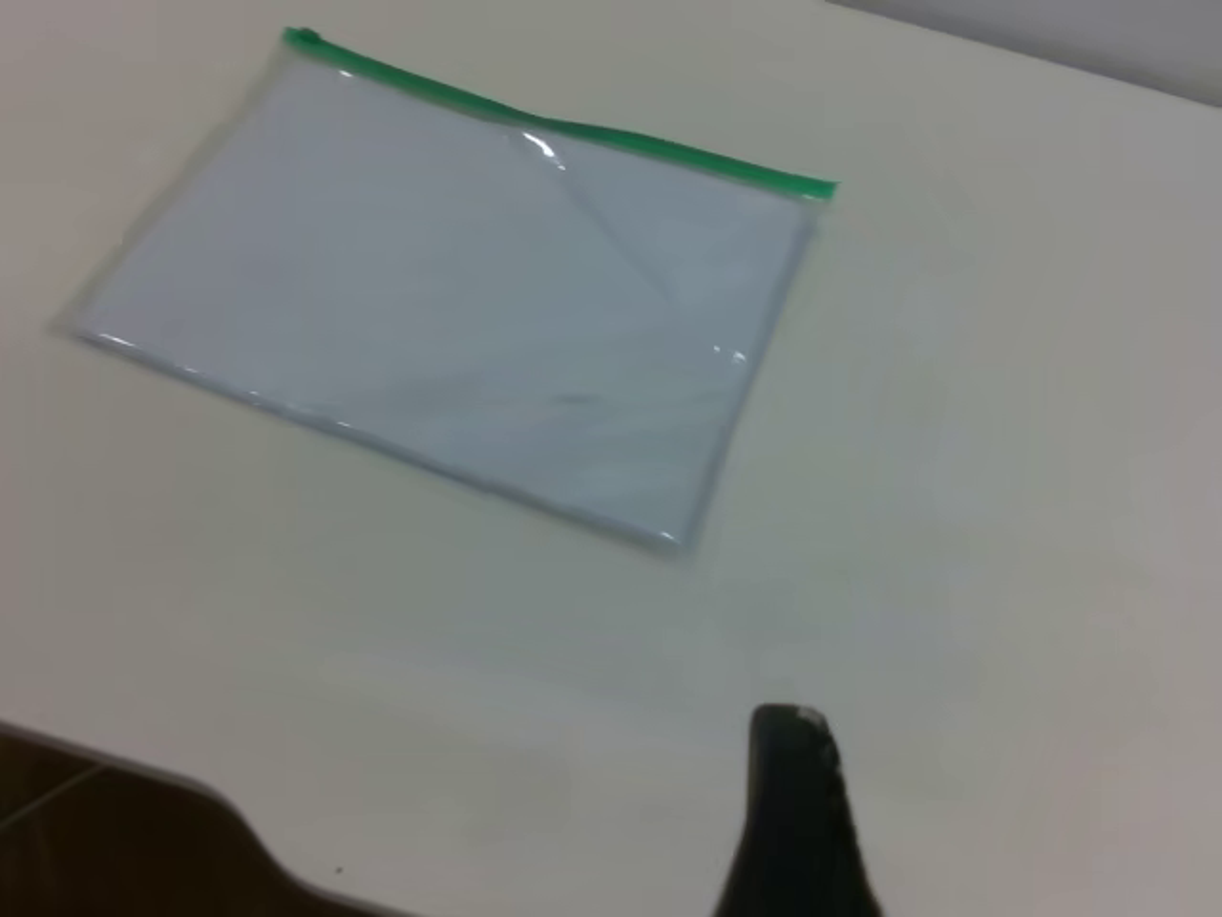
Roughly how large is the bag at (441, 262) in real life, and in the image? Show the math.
Actual span ≈ 31.2 cm
Edge pixels: (183, 174), (754, 370)
Apparent span = √((754 - 183)² + (370 - 174)²) = 604 px
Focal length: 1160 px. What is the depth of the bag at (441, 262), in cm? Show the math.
Distance from the camera = focal length · actual span / apparent span = 1160 · 31.2 / 604 = 59.9 cm
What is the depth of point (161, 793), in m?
0.455
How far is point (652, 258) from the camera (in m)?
0.608
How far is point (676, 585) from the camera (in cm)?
51.1
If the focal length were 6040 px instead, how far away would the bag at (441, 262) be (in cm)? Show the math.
Distance from the camera = focal length · actual span / apparent span = 6040 · 31.2 / 604 = 312.0 cm
